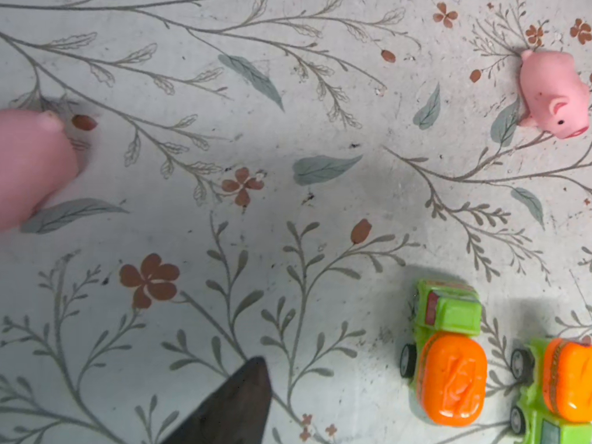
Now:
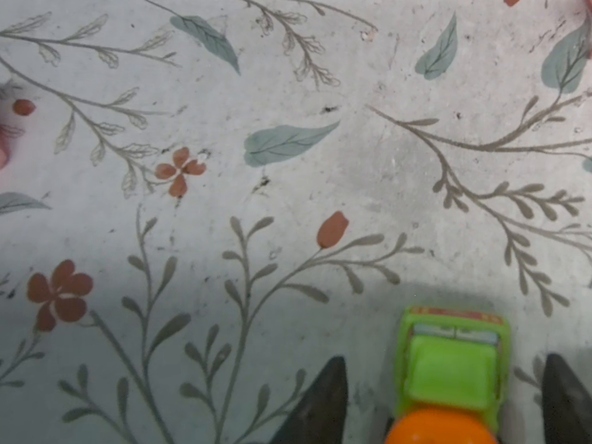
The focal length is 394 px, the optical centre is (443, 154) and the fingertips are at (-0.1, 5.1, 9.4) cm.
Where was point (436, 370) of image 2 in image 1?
[455, 314]
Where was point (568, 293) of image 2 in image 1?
[500, 268]
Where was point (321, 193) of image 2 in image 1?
[352, 206]
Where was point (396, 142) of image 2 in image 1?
[401, 172]
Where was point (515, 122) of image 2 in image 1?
[474, 163]
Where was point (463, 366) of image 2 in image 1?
[469, 311]
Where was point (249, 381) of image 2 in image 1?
[310, 331]
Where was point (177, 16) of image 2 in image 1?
[224, 54]
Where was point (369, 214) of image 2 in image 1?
[385, 221]
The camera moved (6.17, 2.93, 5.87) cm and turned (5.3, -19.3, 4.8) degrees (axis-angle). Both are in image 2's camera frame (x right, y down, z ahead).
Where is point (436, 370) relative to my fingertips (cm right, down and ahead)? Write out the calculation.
Match in image 1: (455, 314)
Lens distortion: small
Without the rotation = (455, 314) rotated by (-5.3, 19.3, -4.8) degrees = (616, 366)
Parallax in x = 616 - 436 = 180 px
Pixels from centre = 616 - 443 = 173 px
Depth = (focal length * move right - pixels from centre * move ahead) / parallax = (394 * 6.17 - 173 * 5.87) / 180 = (2430.98 - 1015.51) / 180 = 1415.47 / 180 = 7.9 cm
Right of the camera ~ -0.1 cm
Down from the camera ~ 4.0 cm
From the fingertips = (right, down, depth) - fingertips = (-0.1, 4.0, 7.9) - (-0.1, 5.1, 9.4) = (0.0, -1.1, -1.5) cm
If I closed now, would that point be between the fingertips? maybe
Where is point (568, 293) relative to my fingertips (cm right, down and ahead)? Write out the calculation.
Match in image 1: (500, 268)
Lens distortion: small
Without the rotation = (500, 268) rotated by (-5.3, 19.3, -4.8) degrees = (666, 314)
Parallax in x = 666 - 568 = 98 px
Pixels from centre = 666 - 443 = 223 px
Depth = (focal length * move right - pixels from centre * move ahead) / parallax = (394 * 6.17 - 223 * 5.87) / 98 = (2430.98 - 1309.01) / 98 = 1121.97 / 98 = 11.4 cm
Right of the camera ~ 3.6 cm
Down from the camera ~ 3.8 cm
From the fingertips = (right, down, depth) - fingertips = (3.6, 3.8, 11.4) - (-0.1, 5.1, 9.4) = (3.7, -1.3, 2.0) cm
If I closed now, would that point be between the fingertips? no
